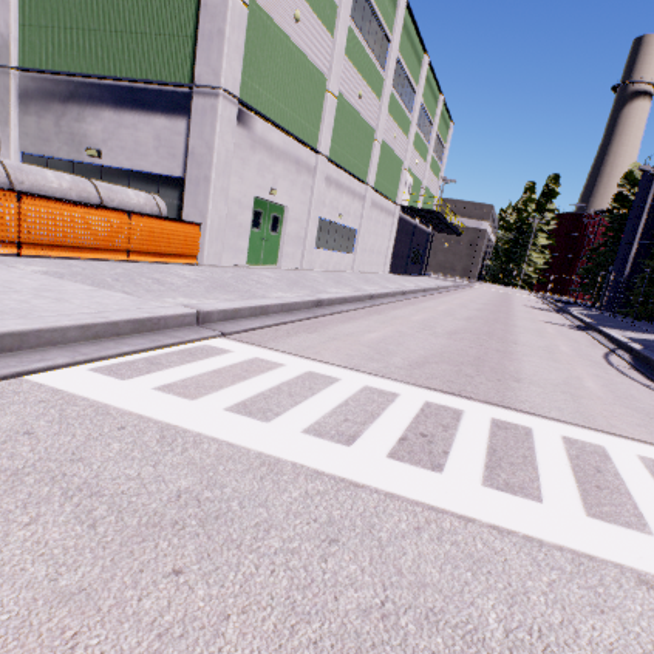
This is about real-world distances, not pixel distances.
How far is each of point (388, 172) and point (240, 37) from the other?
19.9m

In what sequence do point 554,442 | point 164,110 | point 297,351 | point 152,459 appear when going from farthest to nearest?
point 164,110 > point 297,351 > point 554,442 > point 152,459

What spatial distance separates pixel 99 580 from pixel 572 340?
49.2ft

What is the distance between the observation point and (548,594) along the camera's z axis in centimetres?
222

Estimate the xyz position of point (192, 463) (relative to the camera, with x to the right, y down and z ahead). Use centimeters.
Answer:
(-83, 85, 302)

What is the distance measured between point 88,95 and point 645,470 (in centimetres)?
1889

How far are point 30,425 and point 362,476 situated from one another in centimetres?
216

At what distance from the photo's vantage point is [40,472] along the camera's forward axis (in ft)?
8.69

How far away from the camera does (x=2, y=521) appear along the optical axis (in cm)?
218

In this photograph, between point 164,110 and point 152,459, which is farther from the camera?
point 164,110

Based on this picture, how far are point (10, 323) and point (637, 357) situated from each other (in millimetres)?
13127

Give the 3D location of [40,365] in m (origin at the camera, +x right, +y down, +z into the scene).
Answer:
(-2.37, 0.35, 4.21)

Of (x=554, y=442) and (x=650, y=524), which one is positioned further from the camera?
(x=554, y=442)

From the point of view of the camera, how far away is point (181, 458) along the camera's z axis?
3.06 meters

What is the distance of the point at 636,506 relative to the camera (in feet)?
11.2

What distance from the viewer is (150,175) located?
16.9m

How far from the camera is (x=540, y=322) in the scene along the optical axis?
1938cm

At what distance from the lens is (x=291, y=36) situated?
62.3 feet

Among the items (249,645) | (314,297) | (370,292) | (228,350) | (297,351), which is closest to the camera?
(249,645)

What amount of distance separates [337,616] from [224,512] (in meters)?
0.88

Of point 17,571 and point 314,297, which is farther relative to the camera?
point 314,297

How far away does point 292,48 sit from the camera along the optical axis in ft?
63.2

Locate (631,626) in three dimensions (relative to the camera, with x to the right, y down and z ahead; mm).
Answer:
(1401, 1378, 2071)
